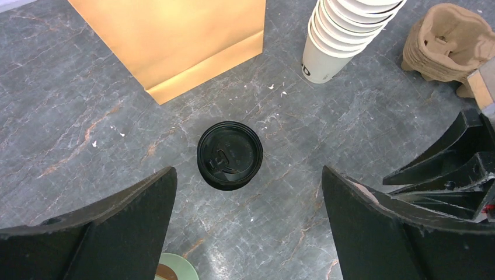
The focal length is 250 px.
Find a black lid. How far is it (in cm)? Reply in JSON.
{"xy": [229, 145], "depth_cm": 36.5}
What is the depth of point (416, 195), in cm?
25.8
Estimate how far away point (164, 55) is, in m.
0.33
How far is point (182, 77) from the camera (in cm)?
40.2
